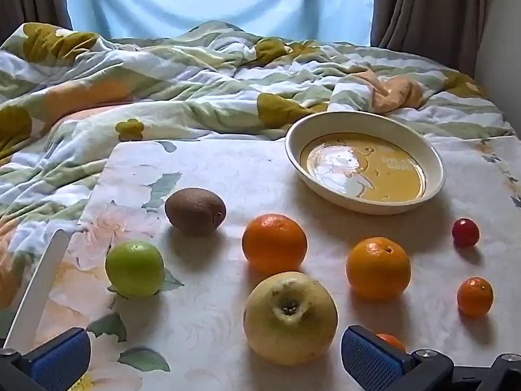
(1) Printed on a clear overhead transparency and flipped over, which side of the big yellow apple near [290, 317] would the kiwi show up on, left or right?
Solution: Right
(2) Would 'it's to the left of the big yellow apple near [290, 317]' be a correct hint for locating the kiwi in this photo?
Solution: Yes
(3) If a waterline drawn on the image rose steadily from its bottom edge, which of the big yellow apple near [290, 317] or the kiwi would it reach last?
Solution: The kiwi
(4) If each object's y is its pixel distance from the top edge of the image, which is nearer zero, the kiwi or the big yellow apple near [290, 317]?
Solution: The kiwi
